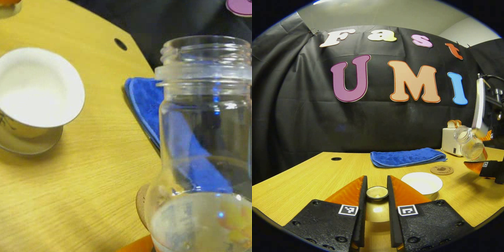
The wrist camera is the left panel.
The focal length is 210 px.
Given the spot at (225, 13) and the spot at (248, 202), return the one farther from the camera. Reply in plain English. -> The spot at (225, 13) is further.
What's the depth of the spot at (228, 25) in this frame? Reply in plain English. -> The depth is 478 millimeters.
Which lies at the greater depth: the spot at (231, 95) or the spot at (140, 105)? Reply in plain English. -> The spot at (140, 105), I'd say.
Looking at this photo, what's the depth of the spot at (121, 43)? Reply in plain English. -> Close to 631 millimeters.
